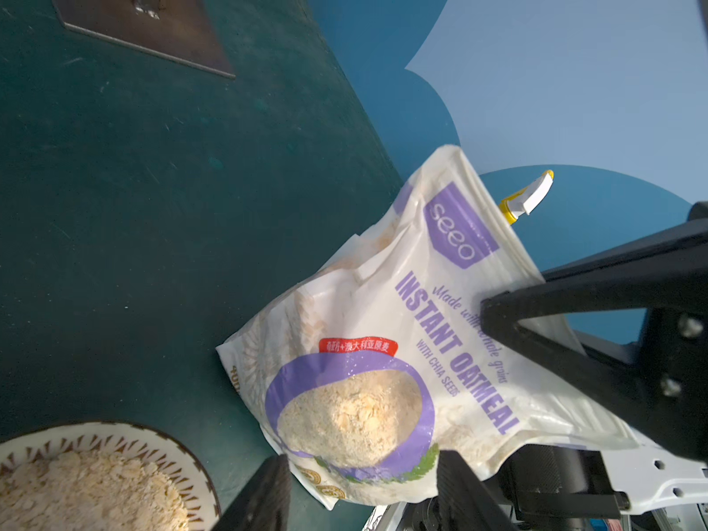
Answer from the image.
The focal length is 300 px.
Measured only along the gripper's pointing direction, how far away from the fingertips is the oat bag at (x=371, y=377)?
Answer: Close to 4.3cm.
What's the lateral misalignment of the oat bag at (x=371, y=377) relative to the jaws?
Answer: For the oat bag at (x=371, y=377): 0.3cm right.
